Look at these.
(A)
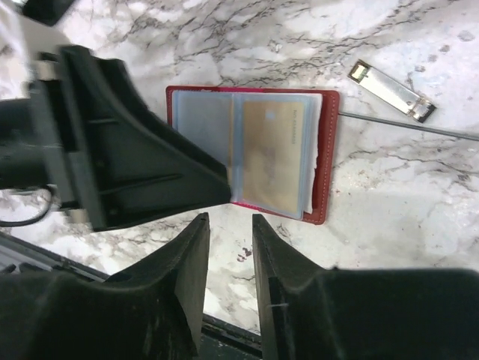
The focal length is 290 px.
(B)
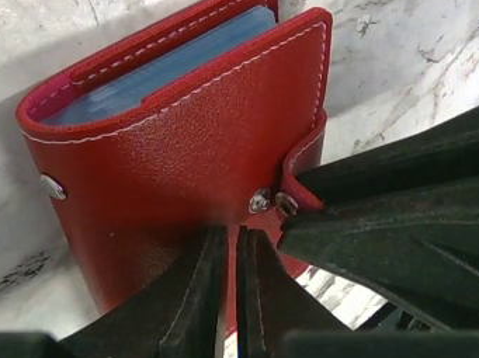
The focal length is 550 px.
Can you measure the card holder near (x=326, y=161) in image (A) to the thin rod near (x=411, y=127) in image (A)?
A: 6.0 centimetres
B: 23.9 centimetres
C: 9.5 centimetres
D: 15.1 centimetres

A

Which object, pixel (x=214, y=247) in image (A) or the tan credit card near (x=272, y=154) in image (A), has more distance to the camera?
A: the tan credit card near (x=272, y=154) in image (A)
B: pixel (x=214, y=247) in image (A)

B

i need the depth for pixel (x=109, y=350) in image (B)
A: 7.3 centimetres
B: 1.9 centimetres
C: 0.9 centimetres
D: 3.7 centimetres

A

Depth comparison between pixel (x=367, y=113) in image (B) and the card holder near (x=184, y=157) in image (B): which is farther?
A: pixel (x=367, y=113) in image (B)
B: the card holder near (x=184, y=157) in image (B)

A

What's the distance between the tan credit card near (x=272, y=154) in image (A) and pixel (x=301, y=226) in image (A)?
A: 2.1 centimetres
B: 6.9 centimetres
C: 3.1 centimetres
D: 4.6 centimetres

B

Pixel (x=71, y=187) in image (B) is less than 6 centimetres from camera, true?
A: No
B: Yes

A

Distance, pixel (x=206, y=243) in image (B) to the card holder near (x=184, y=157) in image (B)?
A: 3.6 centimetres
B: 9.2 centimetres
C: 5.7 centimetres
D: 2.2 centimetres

D

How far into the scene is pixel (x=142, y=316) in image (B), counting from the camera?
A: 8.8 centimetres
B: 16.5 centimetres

A

